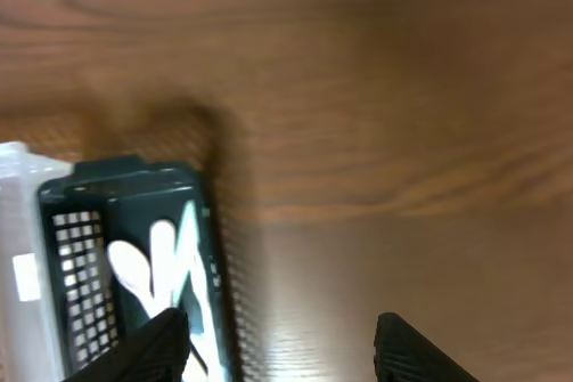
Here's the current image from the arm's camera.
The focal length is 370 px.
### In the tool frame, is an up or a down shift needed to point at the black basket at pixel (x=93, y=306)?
down

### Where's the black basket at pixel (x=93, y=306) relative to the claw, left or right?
left

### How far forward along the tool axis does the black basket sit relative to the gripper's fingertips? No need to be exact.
18 centimetres

